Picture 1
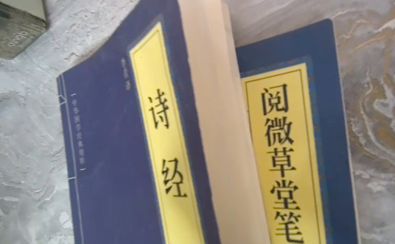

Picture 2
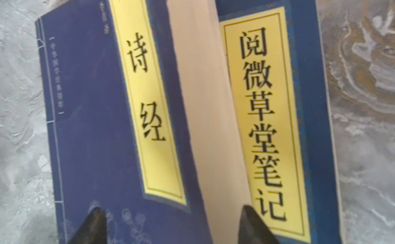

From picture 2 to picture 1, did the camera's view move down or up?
up
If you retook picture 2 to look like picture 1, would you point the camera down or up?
up
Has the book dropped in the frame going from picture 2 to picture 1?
yes
